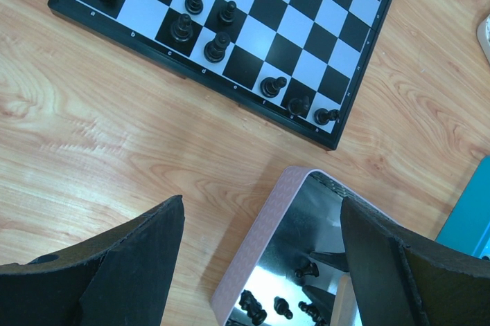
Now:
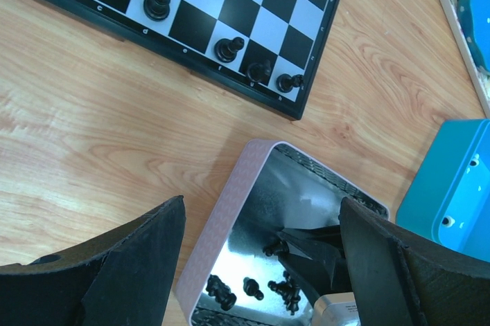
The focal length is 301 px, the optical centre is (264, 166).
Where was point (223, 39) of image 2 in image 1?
[268, 78]
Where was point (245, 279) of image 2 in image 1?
[276, 298]
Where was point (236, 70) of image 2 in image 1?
[278, 104]
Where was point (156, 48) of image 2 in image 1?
[211, 85]
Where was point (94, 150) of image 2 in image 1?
[154, 169]
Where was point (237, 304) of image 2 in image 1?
[267, 322]
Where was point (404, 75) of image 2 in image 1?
[440, 110]
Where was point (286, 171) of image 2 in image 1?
[320, 198]
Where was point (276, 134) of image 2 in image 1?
[312, 162]
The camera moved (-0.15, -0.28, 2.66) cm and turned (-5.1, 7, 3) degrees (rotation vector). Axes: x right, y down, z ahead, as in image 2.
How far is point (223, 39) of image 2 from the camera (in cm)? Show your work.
Same point in image 1: (268, 78)
Lens distortion: small
Without the rotation = (268, 78) rotated by (5.1, -7, -3) degrees = (225, 48)
Parallax in y = 48 - 39 = 9 px, too small to triangulate
Depth ≈ 24.5 cm
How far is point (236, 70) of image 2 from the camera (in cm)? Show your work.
Same point in image 1: (278, 104)
Lens distortion: small
Without the rotation = (278, 104) rotated by (5.1, -7, -3) degrees = (237, 76)
Parallax in y = 76 - 70 = 6 px, too small to triangulate
Depth ≈ 26.1 cm
